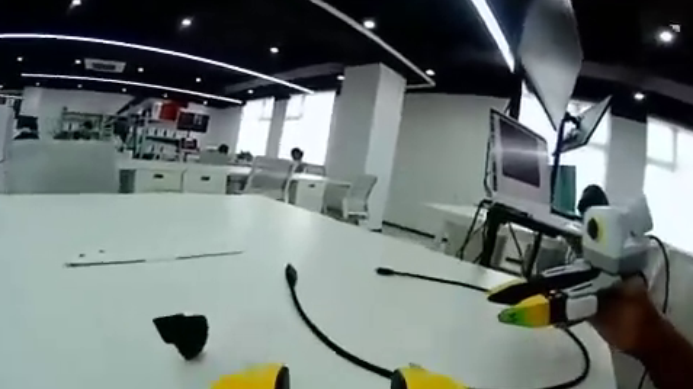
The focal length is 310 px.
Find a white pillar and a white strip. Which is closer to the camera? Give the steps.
White pillar: at (368, 103), depth: about 431.9 cm
White strip: at (201, 96), depth: about 541.8 cm
Compare the depths: 431.9 < 541.8
Answer: white pillar
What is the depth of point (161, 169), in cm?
208.6
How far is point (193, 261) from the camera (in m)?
0.420
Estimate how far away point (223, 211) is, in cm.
80.0
